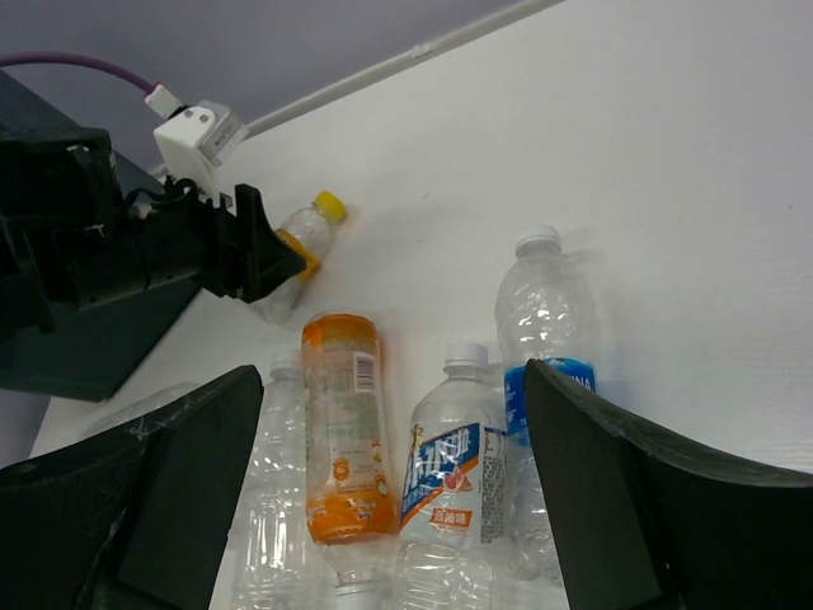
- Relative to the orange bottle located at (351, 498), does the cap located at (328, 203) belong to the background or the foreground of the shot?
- The background.
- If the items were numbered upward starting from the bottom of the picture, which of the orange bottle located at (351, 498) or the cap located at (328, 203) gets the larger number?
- The cap.
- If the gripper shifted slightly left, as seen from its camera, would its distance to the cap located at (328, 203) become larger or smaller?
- Smaller.
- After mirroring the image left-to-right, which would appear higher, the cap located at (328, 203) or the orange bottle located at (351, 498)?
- The cap.
